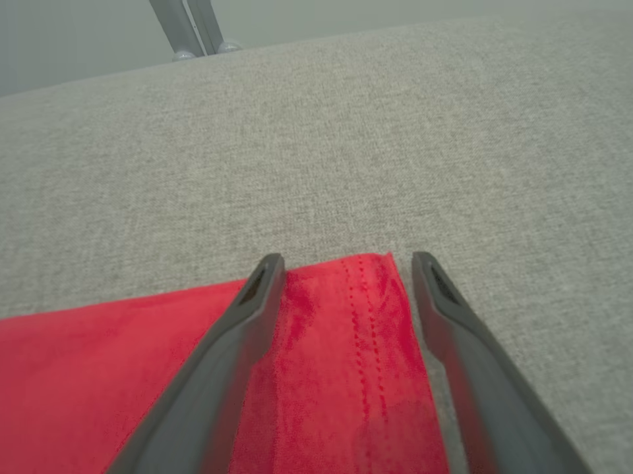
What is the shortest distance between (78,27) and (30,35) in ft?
0.220

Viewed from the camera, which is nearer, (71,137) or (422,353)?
(422,353)

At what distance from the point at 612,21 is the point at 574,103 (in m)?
0.125

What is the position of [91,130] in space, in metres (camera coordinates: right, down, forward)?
(-0.116, -0.056, 0.172)

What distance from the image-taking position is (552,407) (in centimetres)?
8.1

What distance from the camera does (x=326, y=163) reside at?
137 millimetres

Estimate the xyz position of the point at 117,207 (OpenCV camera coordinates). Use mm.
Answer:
(-80, -12, 135)

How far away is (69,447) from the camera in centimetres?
8.8

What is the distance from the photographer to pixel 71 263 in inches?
4.78

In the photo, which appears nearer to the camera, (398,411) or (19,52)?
(398,411)

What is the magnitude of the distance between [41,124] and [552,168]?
0.842 feet

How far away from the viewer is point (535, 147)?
134 millimetres

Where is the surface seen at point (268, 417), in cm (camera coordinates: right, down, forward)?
(-1.3, 4.8, 8.8)

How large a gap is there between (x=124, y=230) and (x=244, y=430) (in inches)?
3.43

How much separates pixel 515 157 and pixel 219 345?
133mm

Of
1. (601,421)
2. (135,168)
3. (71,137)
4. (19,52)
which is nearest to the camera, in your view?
(601,421)

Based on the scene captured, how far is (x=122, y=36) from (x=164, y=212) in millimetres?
465

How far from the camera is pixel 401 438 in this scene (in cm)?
8.2

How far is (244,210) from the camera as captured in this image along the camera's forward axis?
0.416 ft

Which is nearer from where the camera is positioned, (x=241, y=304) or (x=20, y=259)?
(x=241, y=304)

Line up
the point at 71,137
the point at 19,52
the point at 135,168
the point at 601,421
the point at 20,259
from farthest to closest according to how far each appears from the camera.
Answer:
the point at 19,52
the point at 71,137
the point at 135,168
the point at 20,259
the point at 601,421

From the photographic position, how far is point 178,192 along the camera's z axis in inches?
5.37

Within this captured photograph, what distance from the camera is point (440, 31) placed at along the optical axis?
204 mm
